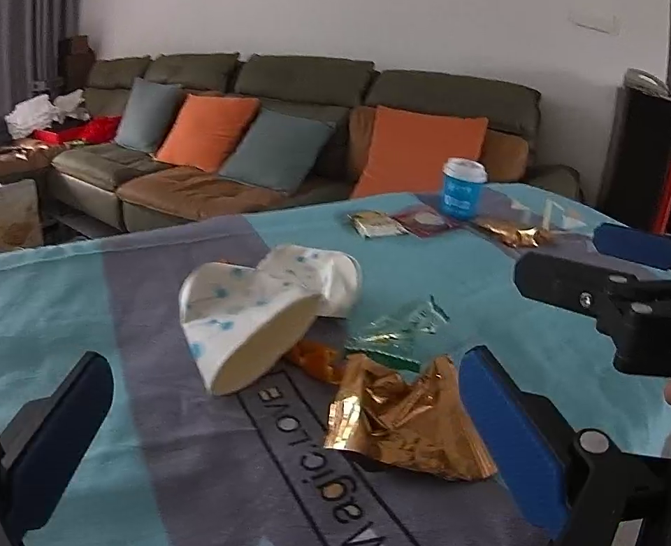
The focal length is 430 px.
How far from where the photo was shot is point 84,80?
2811 mm

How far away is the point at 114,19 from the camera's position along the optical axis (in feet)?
8.411

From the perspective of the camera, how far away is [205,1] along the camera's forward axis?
2118mm

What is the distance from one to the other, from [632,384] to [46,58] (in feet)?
13.420

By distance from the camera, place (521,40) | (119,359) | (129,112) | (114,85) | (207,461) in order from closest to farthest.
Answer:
(207,461)
(119,359)
(521,40)
(129,112)
(114,85)

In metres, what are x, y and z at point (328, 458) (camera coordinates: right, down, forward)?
(-0.002, 0.102, 0.222)

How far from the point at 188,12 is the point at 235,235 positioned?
2.480 metres

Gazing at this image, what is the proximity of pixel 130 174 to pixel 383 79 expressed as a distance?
3.850ft

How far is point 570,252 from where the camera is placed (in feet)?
1.618

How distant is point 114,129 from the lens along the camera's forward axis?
7.175 feet

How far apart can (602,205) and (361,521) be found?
158.8cm

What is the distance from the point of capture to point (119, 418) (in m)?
0.220

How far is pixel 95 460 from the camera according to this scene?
18.9 centimetres

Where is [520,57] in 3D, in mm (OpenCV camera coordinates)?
(781, -844, 1480)

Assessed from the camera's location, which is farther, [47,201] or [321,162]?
[47,201]

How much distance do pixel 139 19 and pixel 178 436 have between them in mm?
3172

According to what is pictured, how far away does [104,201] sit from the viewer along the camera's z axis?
1701 mm

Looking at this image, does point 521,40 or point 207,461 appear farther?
point 521,40

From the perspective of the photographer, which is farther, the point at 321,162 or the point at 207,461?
the point at 321,162

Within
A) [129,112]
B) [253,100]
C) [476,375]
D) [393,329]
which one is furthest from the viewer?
[129,112]

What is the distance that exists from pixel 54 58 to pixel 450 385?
4003 mm

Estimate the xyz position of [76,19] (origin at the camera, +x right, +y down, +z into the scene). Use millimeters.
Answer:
(-2251, -2215, 2797)

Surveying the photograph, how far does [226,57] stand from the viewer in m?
2.013
